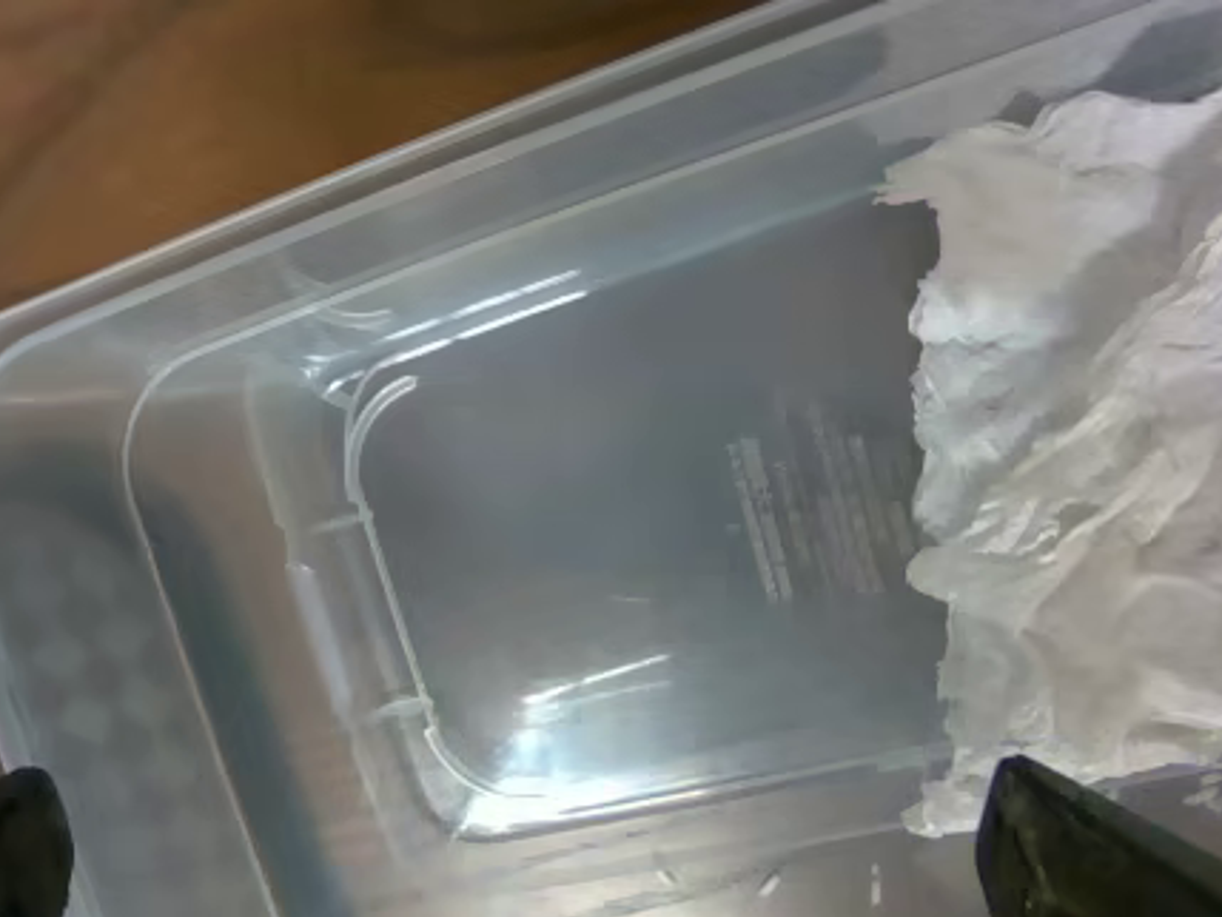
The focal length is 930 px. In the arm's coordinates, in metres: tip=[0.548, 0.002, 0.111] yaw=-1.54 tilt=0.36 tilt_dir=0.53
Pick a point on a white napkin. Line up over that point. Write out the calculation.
White napkin: at (1143, 428)
Where the gripper would land: (601, 607)
Offset right in the image ≈ 0.092 m
Offset up in the image ≈ 0.042 m
Image right, in the arm's axes = (cos(yaw), sin(yaw)) = (cos(-1.54), sin(-1.54)) = (0.031, -1.000)
Image up, in the arm's axes = (-sin(yaw), cos(yaw)) = (1.000, 0.031)
Move = offset right × image right + offset up × image up = 0.092 × (0.031, -1.000) + 0.042 × (1.000, 0.031) = (0.045, -0.091) m
Goal = tip + move = (0.548, 0.002) + (0.045, -0.091) = (0.593, -0.089) m
Distance to move = √(0.045² + (-0.091)²) = 0.102 m
Lined up before the move (within 0.02 m)? 0.102 ≥ 0.02, so no
